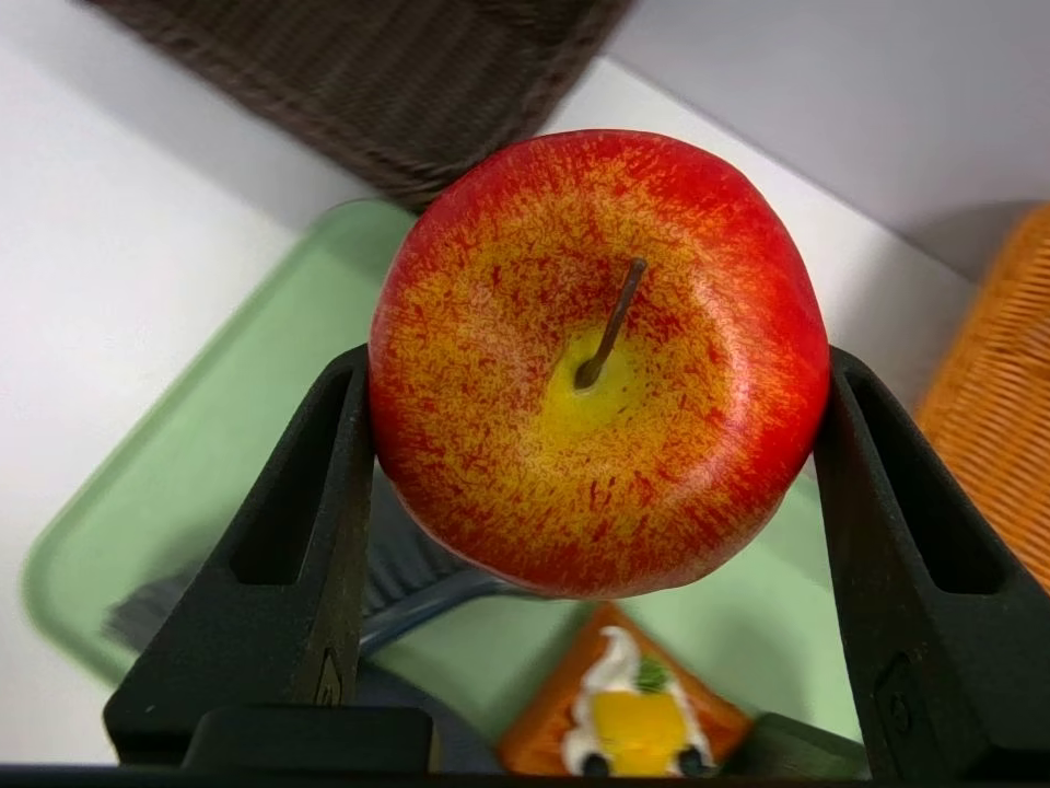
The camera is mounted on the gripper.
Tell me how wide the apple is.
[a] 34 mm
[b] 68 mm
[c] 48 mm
[b]
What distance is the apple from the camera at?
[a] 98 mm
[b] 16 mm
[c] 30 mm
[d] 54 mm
[a]
